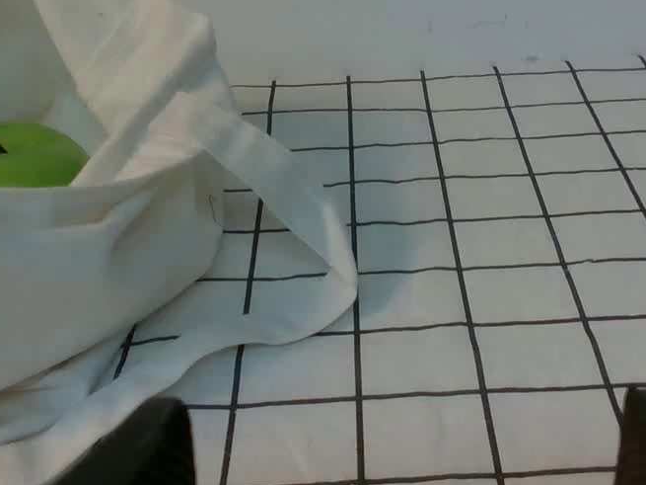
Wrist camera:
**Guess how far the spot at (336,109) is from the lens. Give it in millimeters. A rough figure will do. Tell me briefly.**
Roughly 547 mm from the viewpoint.

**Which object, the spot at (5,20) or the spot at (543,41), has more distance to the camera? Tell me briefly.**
the spot at (543,41)

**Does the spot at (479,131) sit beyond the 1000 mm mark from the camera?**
nope

